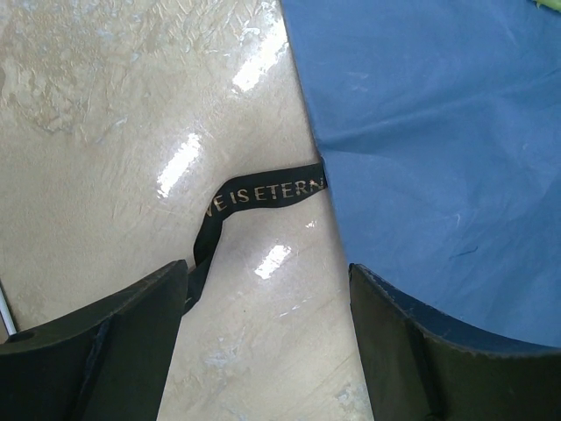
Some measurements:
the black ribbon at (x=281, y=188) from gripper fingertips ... 8 centimetres
